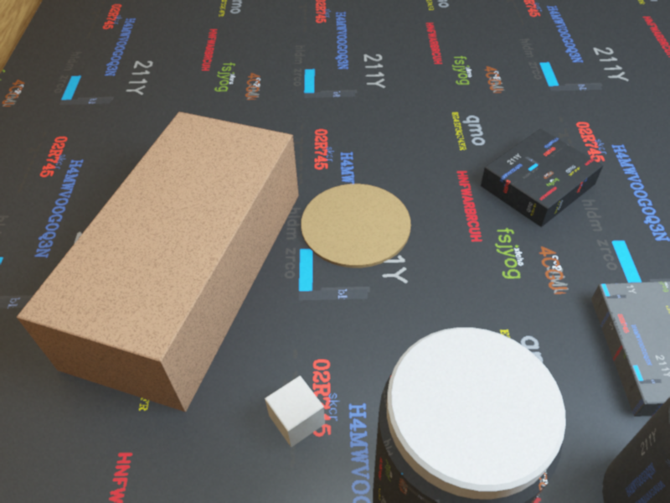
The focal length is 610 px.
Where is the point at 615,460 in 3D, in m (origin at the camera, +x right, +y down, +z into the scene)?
(0.182, 0.136, 0.394)

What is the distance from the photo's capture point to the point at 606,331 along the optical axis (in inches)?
18.75

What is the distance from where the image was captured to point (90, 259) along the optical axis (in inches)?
17.50

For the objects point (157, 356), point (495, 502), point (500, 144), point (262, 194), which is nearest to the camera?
point (495, 502)

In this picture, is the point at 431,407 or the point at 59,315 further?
the point at 59,315

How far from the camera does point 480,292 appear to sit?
0.511 m

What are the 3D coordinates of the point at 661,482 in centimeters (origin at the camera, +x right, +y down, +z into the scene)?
(17.6, 12.4, 32.6)

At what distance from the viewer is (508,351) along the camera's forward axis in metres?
0.302

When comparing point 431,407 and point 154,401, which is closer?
point 431,407

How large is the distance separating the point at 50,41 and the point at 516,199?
24.20 inches

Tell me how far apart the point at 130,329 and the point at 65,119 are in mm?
371

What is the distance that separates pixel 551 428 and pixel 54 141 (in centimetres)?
58.2

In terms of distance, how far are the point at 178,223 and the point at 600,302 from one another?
0.339 m

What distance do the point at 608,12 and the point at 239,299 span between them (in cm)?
63.0

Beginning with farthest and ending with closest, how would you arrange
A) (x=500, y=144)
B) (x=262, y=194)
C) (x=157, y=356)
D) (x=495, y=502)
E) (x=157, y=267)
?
(x=500, y=144) → (x=262, y=194) → (x=157, y=267) → (x=157, y=356) → (x=495, y=502)

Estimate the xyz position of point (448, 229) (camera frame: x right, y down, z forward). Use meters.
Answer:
(0.104, -0.020, 0.557)

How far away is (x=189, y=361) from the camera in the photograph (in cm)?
43.3

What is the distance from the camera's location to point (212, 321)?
0.456 metres

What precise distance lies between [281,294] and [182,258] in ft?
0.336

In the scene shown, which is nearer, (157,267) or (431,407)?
(431,407)

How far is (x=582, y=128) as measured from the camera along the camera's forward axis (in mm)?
644

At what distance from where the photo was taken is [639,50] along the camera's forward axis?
0.734 m

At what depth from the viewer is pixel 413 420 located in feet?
0.919
